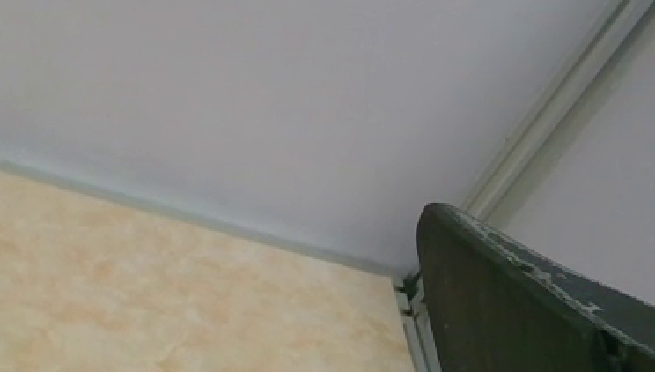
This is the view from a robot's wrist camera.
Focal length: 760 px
| the surface at x=539, y=18 depth from viewpoint | 64.9 centimeters |
| depth reading for the surface at x=74, y=53 | 60.2 centimeters |
| the surface at x=41, y=346 depth from viewpoint | 52.8 centimeters |
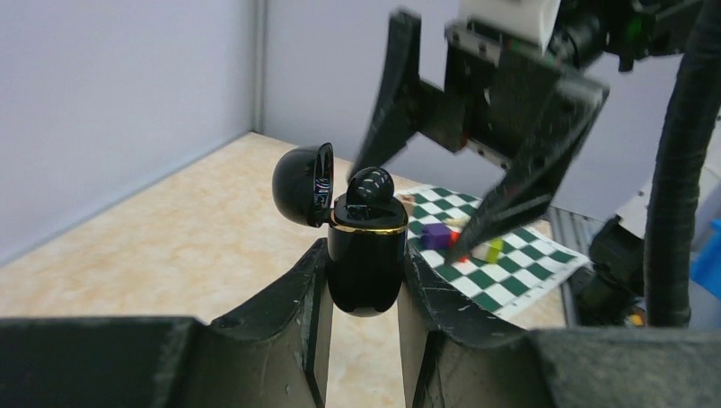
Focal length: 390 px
| the surface at x=397, y=273 depth from viewpoint | 10.9 centimeters |
| depth reading for the surface at x=543, y=202 | 24.3 centimeters |
| the surface at x=30, y=198 depth from viewpoint | 52.4 centimeters |
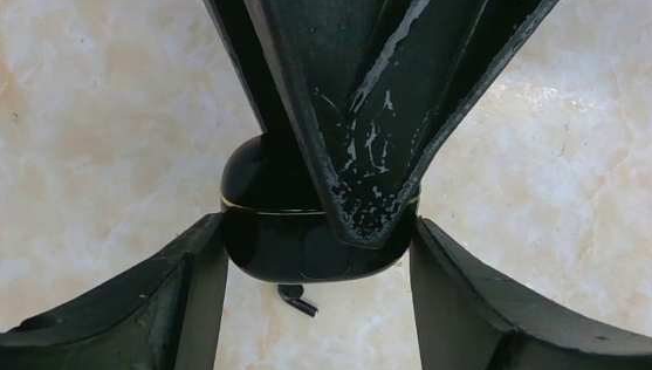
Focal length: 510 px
| the surface at x=615, y=35 depth from viewpoint | 32.5 centimeters |
| depth reading for the surface at x=313, y=206 | 12.7 centimeters |
| the surface at x=510, y=220 depth from viewpoint | 32.2 centimeters |
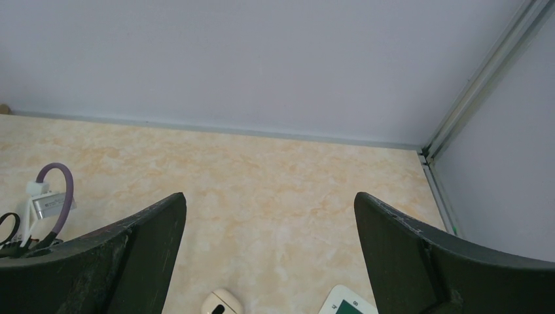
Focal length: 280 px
| the surface at x=127, y=193 depth from viewpoint | 50.2 centimeters |
| depth reading for the surface at x=103, y=184 | 51.0 centimeters |
| the surface at x=214, y=47 depth from viewpoint | 51.1 centimeters |
